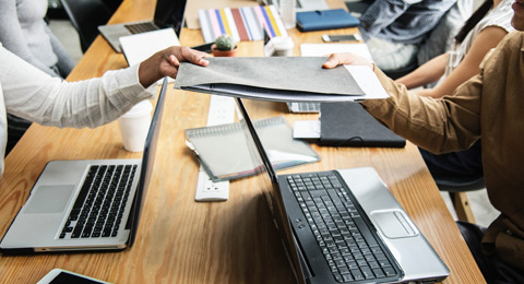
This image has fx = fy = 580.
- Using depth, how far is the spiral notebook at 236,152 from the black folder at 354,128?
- Looks like 0.267 m.
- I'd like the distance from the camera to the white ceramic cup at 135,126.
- Somewhere near 1.184 m.
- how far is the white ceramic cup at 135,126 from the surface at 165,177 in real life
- Straight line: 0.124 m.
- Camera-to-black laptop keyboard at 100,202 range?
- Close to 1.053 m.
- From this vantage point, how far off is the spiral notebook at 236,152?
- Looks like 1.191 m.
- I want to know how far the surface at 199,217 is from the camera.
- 1.070 m.
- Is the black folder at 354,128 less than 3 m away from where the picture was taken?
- Yes
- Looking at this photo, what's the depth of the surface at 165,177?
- 1.159 m, roughly.
